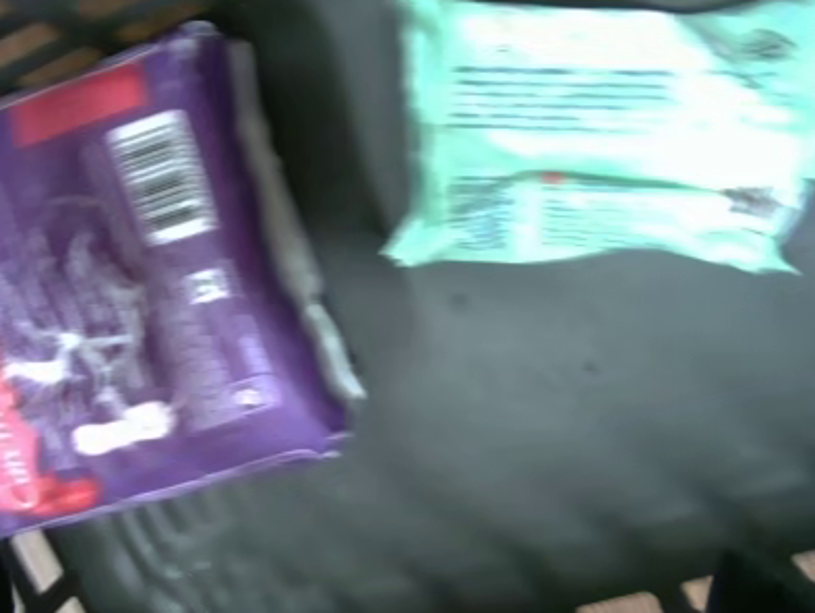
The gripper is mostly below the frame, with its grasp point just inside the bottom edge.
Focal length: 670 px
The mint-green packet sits 0.158 m from the gripper's fingertips.
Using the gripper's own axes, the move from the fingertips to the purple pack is 0.073 m left, 0.000 m up and 0.104 m forward.
